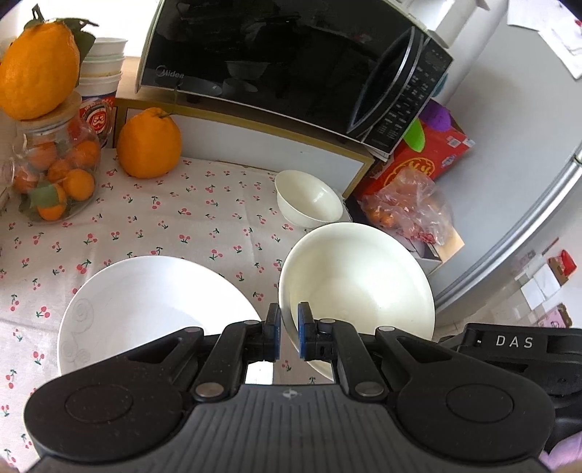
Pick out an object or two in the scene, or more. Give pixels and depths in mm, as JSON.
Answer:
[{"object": "small white bowl", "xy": [309, 198], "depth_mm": 443}, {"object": "worktop", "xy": [181, 226], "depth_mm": 315}, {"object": "black microwave", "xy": [291, 61], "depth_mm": 307}]

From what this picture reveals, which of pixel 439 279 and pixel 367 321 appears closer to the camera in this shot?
pixel 367 321

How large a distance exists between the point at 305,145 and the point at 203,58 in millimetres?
251

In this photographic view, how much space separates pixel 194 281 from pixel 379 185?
0.611 metres

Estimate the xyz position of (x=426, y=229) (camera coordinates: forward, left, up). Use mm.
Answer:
(633, -353, 46)

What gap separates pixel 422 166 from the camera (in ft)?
2.171

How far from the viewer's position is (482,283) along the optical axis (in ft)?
2.165

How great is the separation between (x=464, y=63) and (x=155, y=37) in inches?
36.36

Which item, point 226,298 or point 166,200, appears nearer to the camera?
point 226,298

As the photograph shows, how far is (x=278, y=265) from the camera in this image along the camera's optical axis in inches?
13.58

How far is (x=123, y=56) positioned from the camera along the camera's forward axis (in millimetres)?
236

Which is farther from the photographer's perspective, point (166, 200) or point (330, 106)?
point (330, 106)

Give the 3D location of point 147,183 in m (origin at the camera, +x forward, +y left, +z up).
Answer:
(0.331, 0.195, 0.088)

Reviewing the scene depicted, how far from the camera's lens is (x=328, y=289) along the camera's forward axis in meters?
0.192

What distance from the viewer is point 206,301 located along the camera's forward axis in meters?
0.232

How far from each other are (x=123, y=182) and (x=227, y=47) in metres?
0.224

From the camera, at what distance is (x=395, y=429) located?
0.144ft

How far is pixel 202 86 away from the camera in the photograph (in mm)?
301
